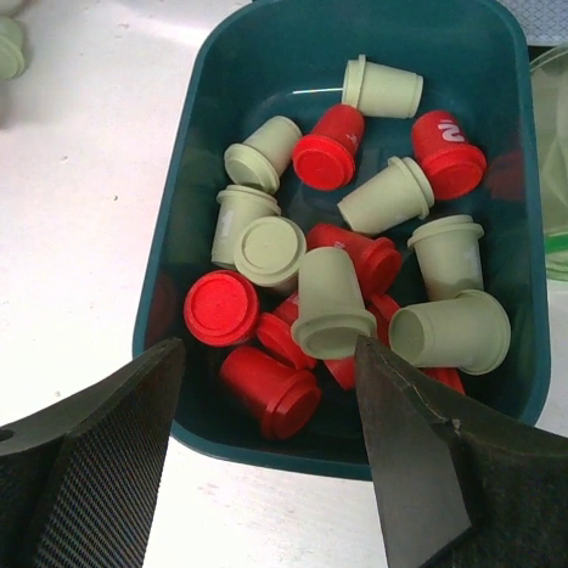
[request] Please provide the x, y, z coordinates, in mm, of the red pod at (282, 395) in a frame centered at the closed fingertips of the gripper and aligned with the camera (x right, y down, z forward).
[reply] (12, 27, 66)
